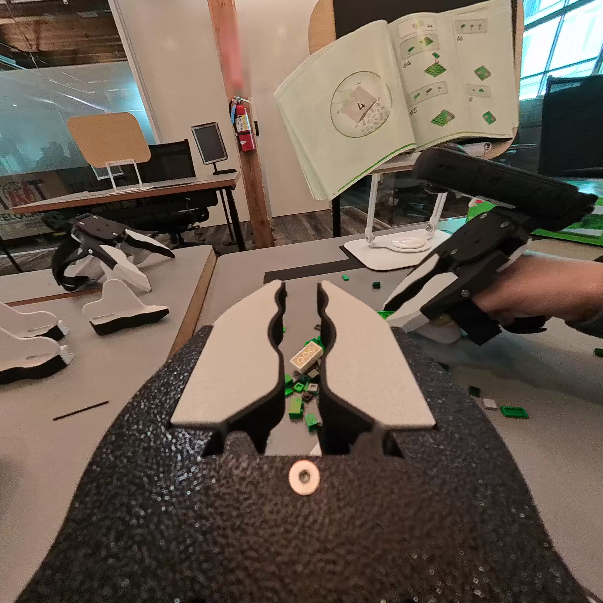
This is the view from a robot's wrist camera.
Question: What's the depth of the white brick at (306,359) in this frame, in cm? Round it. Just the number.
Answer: 25

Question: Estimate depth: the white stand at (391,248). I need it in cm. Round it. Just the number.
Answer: 50

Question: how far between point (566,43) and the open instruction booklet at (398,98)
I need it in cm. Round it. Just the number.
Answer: 558

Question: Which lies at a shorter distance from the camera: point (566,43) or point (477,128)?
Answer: point (477,128)

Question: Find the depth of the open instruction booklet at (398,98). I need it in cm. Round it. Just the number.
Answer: 35

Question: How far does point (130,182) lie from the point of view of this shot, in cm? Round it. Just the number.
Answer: 206

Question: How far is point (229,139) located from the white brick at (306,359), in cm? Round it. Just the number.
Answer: 374

